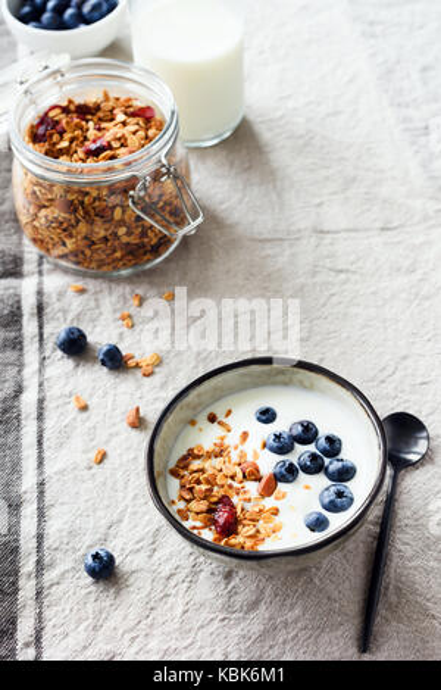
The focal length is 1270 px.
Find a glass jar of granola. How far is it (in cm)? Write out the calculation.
Location: (100, 168)
Opposite edges: (72, 62), (130, 271)
Apparent size = sqrt((130 - 72)^2 + (271 - 62)^2) = 217 px
Real size ≈ 13.6 cm
Depth = focal length * real size / apparent size = 1270 * 13.6 / 217 = 79.6 cm
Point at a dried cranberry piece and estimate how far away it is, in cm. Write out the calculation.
Location: (225, 517)
Opposite edges: (224, 537), (225, 496)
Apparent size = sqrt((225 - 224)^2 + (537 - 496)^2) = 41 px
Real size ≈ 2.1 cm
Depth = focal length * real size / apparent size = 1270 * 2.1 / 41 = 65.0 cm
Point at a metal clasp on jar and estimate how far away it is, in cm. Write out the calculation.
Location: (159, 215)
Opposite edges: (141, 180), (196, 228)
Apparent size = sqrt((196 - 141)^2 + (228 - 180)^2) = 73 px
Real size ≈ 4.5 cm
Depth = focal length * real size / apparent size = 1270 * 4.5 / 73 = 78.3 cm
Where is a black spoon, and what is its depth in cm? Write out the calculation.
Location: (400, 459)
Opposite edges: (362, 651), (409, 415)
Apparent size = sqrt((409 - 362)^2 + (651 - 415)^2) = 241 px
Real size ≈ 13.7 cm
Depth = focal length * real size / apparent size = 1270 * 13.7 / 241 = 72.2 cm
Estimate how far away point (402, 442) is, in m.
0.720
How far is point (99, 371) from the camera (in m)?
0.769
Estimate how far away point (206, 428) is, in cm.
70.2
